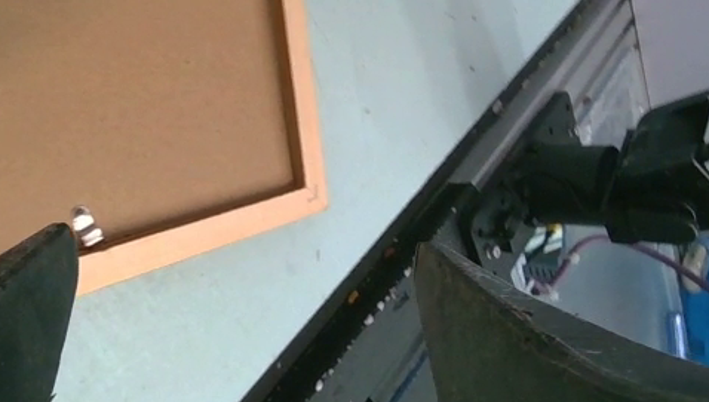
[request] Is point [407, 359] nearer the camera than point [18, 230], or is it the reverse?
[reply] point [18, 230]
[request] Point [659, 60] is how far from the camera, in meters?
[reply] 0.759
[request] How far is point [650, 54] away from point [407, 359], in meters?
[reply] 0.516
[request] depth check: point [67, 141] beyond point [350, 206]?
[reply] No
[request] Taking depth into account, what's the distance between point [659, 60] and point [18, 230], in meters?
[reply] 0.727
